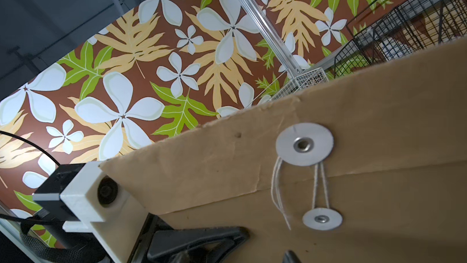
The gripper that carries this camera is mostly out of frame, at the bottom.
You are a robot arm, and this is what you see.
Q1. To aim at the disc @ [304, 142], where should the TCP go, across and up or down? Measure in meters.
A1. Right 0.031 meters, then up 0.052 meters

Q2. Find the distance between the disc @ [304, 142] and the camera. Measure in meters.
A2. 0.088 meters

